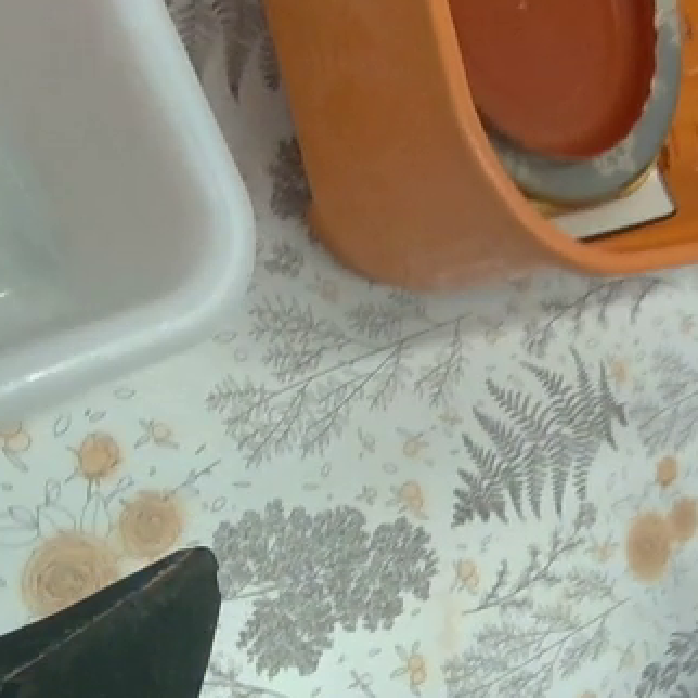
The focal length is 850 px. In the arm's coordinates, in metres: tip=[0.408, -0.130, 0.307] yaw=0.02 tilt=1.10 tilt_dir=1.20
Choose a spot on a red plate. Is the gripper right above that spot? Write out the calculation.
Red plate: pixel (556, 14)
Where the gripper would land: (83, 552)
Gap right in the picture ≈ 0.210 m
Gap up in the picture ≈ 0.293 m
Picture right, in the arm's axes = (cos(yaw), sin(yaw)) = (cos(0.02), sin(0.02)) = (1.000, 0.020)
Picture up, in the arm's axes = (-sin(yaw), cos(yaw)) = (-0.020, 1.000)
Move = gap right * picture right + gap up * picture up = 0.210 * (1.000, 0.020) + 0.293 * (-0.020, 1.000) = (0.204, 0.297) m
New position = tip + move = (0.408, -0.130) + (0.204, 0.297) = (0.612, 0.167) m
Length of the move = sqrt(0.204^2 + 0.297^2) = 0.360 m
Lined up (within 0.02 m)? 0.360 >= 0.02, so no
